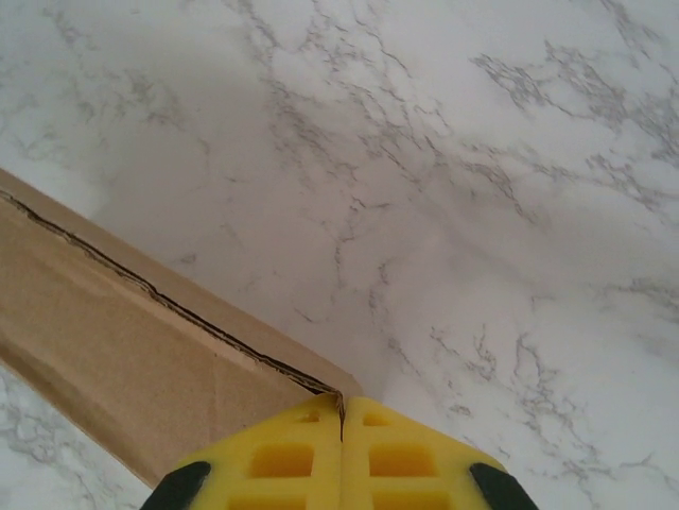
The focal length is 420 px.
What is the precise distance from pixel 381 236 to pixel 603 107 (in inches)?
7.25

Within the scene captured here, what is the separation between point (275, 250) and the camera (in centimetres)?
31.3

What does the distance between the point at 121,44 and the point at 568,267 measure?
43.6cm

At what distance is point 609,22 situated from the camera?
314 millimetres

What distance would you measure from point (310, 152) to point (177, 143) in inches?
4.66

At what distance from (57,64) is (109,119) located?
0.098 metres

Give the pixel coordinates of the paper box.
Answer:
(118, 340)

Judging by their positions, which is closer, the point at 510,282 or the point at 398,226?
the point at 510,282

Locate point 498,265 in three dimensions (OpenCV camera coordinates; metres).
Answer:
(0.107, 0.004, 0.282)

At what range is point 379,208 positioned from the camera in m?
0.307

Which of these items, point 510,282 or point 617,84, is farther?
point 617,84

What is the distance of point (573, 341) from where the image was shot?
0.261 meters

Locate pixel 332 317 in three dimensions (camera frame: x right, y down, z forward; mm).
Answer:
(-5, 41, 293)

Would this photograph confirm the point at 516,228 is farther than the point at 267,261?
No

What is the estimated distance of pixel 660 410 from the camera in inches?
9.60

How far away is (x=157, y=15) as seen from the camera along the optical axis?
1.309 feet

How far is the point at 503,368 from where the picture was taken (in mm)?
265

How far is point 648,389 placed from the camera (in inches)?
9.75
